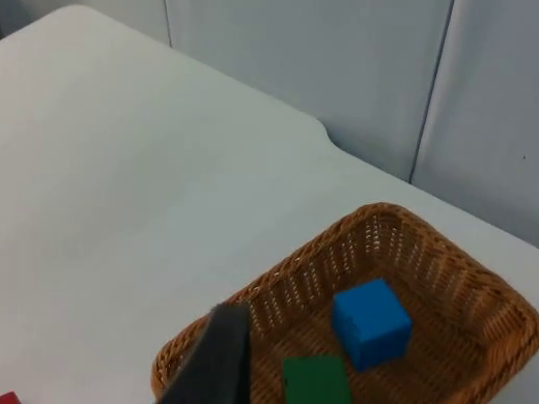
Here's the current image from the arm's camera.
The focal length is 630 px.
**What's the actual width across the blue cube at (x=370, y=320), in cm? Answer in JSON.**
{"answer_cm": 6.5}

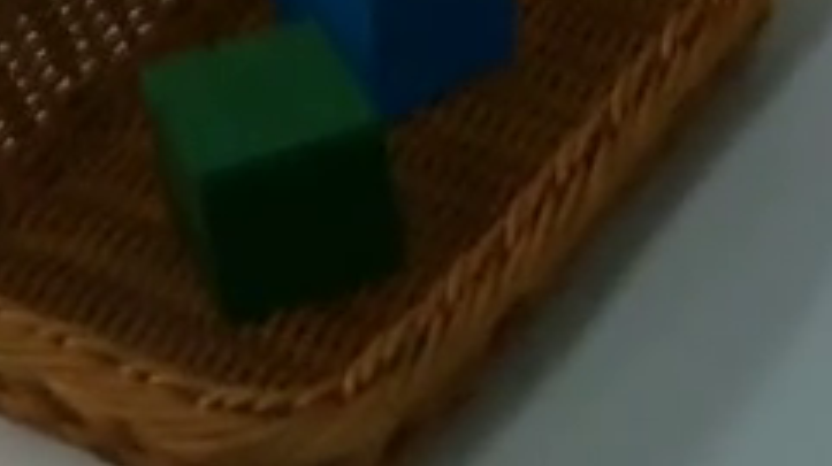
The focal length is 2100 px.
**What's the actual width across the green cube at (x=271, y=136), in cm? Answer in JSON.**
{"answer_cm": 5.8}

